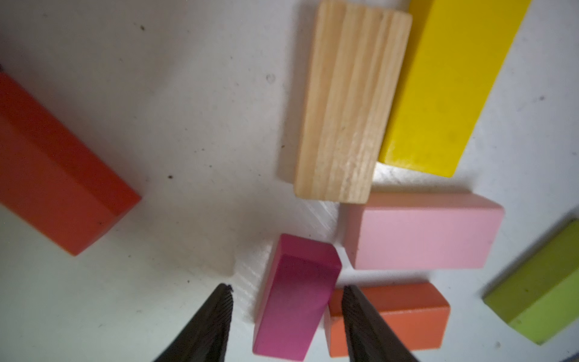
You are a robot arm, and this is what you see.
Estimate depth: the surface at column 308, row 331. Answer in a sentence.
Relative to the camera, the surface at column 308, row 331 sits at a depth of 0.097 m.
i need the depth for the surface at column 315, row 319
Answer in a sentence.
Judging by eye, the surface at column 315, row 319 is 0.095 m from the camera.
The surface at column 150, row 332 vs the surface at column 181, row 220, which is nearer the lens? Answer in a sentence.
Out of the surface at column 150, row 332 and the surface at column 181, row 220, closest to the camera is the surface at column 181, row 220.
What's the camera's distance to the surface at column 318, row 126? Answer in a sentence.
The z-distance from the camera to the surface at column 318, row 126 is 0.069 m.
